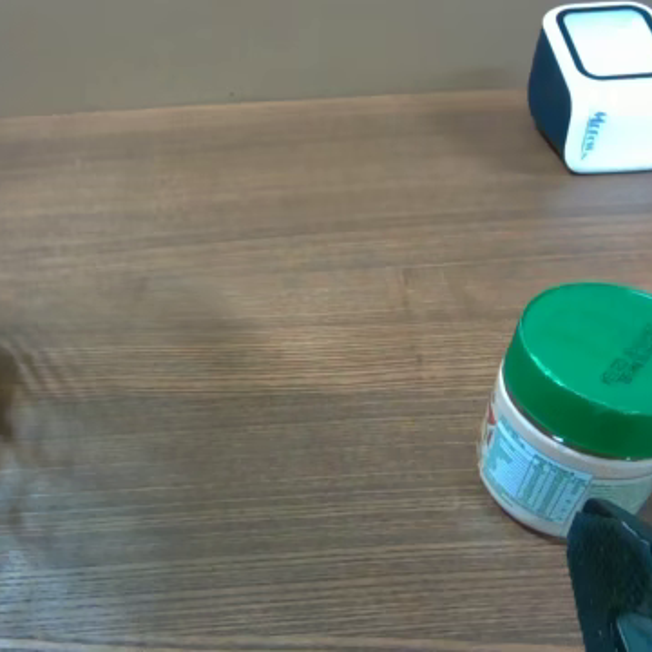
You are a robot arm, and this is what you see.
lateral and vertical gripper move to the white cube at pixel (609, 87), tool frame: Right: 23.9 centimetres, up: 4.3 centimetres.
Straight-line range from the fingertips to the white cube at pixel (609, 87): 44.7 centimetres.
